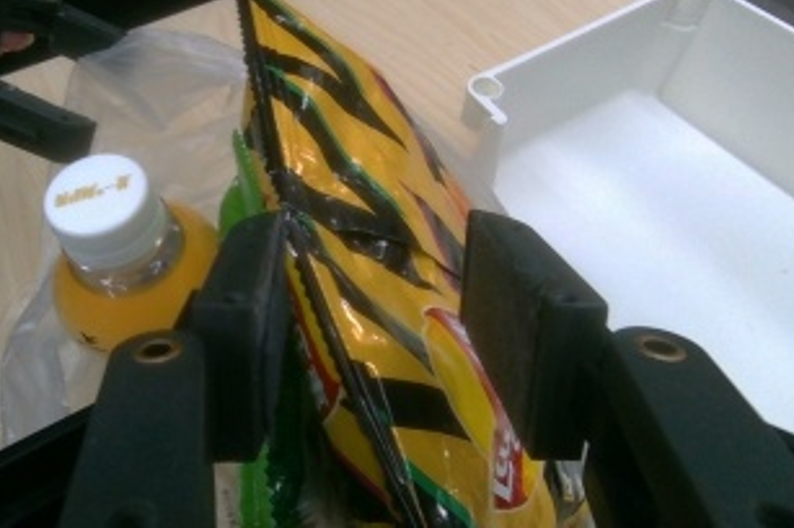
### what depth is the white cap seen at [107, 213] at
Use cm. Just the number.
15.2

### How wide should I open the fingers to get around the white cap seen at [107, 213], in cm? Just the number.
2.6

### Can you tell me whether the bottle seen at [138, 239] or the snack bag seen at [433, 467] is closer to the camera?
snack bag

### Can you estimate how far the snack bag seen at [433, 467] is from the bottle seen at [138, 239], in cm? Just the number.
10.2

